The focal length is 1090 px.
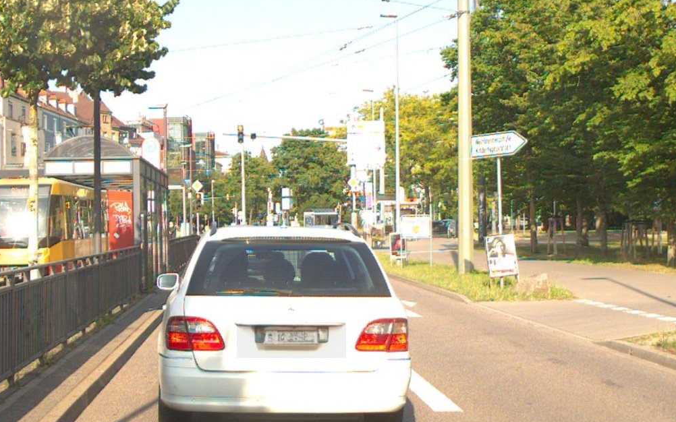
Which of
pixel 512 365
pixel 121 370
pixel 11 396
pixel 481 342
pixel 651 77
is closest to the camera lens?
pixel 11 396

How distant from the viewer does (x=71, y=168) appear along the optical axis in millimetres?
20600

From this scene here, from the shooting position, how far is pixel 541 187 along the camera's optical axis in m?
41.1

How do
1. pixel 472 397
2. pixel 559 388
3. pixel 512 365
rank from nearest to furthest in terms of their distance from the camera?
pixel 472 397
pixel 559 388
pixel 512 365

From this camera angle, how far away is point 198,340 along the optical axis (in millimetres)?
6876

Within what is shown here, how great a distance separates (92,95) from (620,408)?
7471mm

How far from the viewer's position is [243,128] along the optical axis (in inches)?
2022

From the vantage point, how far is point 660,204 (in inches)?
1271

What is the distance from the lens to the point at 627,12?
1082 inches

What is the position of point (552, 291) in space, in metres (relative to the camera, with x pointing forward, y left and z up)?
(22.58, -4.37, -1.56)

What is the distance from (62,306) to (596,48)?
66.6ft

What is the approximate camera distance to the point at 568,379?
10903mm

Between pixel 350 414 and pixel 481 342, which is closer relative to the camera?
pixel 350 414

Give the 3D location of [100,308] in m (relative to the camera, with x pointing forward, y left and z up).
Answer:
(14.63, 3.24, -1.27)

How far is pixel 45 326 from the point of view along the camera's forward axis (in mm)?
10580

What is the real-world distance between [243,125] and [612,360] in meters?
39.8

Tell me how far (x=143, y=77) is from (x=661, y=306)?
1011cm

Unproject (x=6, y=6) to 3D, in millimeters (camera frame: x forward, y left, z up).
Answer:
(11917, 3689, 2175)

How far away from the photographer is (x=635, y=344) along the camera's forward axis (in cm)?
1340

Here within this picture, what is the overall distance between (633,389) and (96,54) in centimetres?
671

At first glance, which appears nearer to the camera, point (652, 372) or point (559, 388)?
point (559, 388)

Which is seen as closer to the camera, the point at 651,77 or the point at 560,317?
the point at 560,317

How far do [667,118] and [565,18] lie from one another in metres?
4.54
